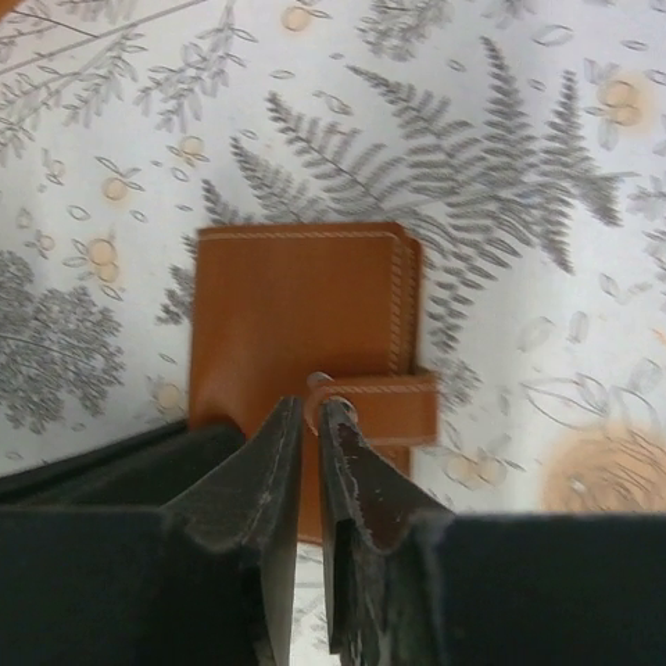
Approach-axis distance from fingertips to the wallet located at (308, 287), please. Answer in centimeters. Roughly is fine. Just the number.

5

